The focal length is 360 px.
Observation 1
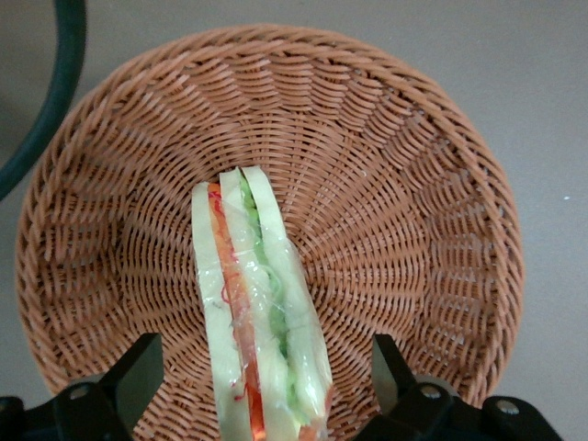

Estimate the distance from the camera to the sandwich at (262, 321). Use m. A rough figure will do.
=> About 0.16 m
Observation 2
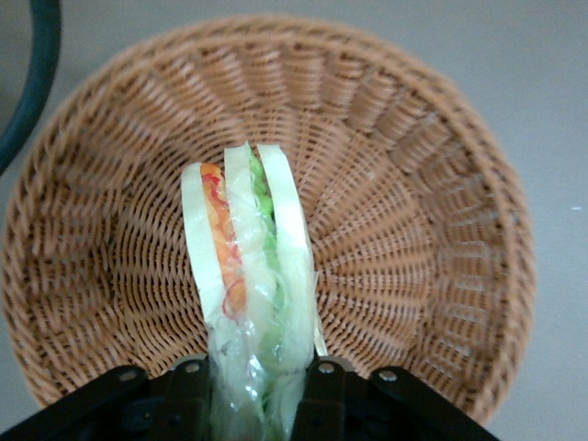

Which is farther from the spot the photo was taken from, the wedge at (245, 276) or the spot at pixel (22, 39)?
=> The spot at pixel (22, 39)
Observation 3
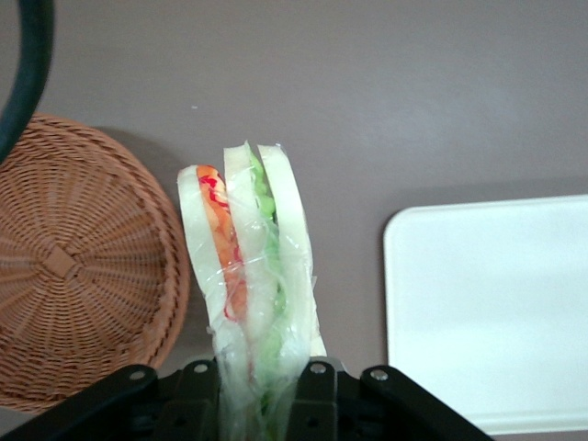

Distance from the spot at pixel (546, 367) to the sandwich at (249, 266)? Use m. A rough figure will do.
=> About 0.42 m
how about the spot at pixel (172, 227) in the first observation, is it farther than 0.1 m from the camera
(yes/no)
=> Yes
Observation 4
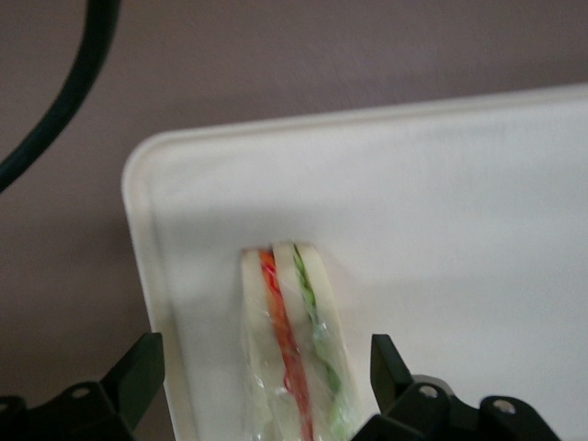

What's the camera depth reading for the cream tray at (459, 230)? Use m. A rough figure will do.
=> About 0.23 m
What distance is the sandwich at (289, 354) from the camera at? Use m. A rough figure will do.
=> About 0.17 m
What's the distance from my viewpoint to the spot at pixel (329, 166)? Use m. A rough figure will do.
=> About 0.22 m
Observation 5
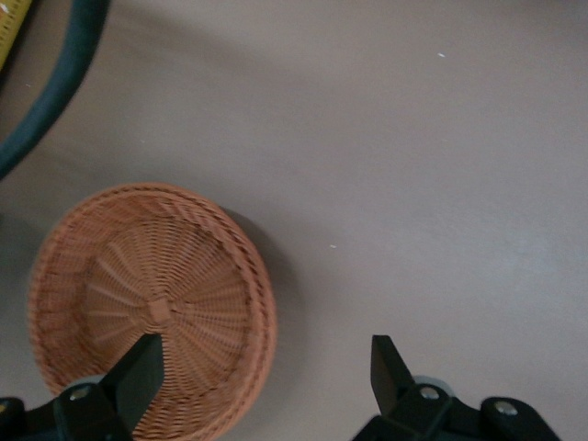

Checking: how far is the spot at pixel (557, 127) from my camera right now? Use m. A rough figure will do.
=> About 0.36 m
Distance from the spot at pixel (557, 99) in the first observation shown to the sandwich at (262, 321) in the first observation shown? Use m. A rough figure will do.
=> About 0.25 m
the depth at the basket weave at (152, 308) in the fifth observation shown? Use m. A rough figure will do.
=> About 0.42 m
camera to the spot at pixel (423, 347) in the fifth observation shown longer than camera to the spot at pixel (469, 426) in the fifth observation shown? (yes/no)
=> Yes
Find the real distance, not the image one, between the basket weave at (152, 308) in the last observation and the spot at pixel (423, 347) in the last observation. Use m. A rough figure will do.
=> About 0.31 m
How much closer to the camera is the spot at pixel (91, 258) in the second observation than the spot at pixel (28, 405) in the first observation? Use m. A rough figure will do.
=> 0.05 m
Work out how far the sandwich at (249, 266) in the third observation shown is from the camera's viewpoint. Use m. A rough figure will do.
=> About 0.13 m
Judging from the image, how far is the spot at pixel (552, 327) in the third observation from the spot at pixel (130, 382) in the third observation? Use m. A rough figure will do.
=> About 0.45 m
